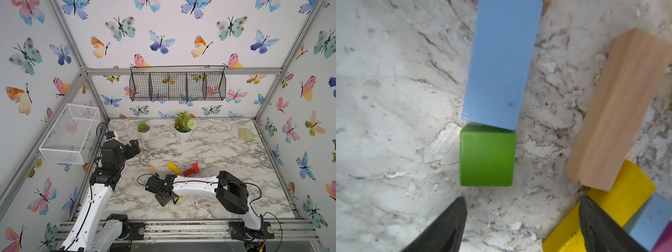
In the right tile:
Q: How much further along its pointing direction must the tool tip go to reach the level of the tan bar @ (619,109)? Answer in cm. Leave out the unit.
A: 1.6
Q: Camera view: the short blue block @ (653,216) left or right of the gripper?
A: right
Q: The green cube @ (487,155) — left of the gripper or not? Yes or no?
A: Yes
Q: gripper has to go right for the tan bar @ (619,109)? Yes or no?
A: Yes
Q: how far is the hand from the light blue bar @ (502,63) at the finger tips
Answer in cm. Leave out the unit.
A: 8.3
